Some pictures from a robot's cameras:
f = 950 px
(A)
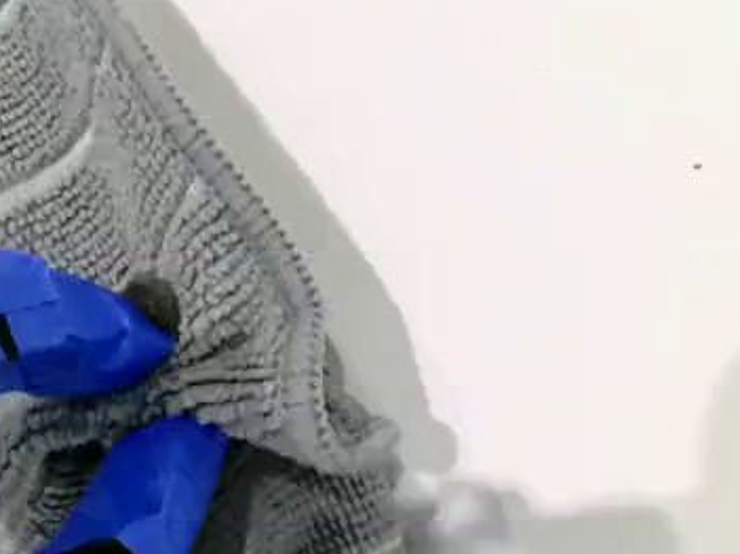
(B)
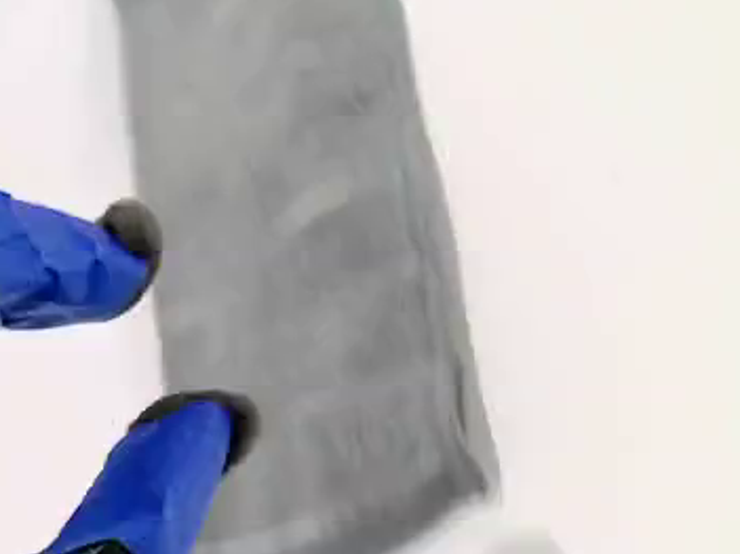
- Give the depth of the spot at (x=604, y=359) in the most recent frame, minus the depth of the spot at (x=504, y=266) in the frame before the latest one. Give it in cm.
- 5.3 centimeters
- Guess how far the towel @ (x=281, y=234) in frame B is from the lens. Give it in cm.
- About 28.3 centimeters
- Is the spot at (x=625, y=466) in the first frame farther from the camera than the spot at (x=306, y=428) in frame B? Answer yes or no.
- No
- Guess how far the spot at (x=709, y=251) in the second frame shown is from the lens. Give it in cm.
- About 19.2 centimeters
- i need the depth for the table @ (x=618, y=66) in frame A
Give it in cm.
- About 14.2 centimeters
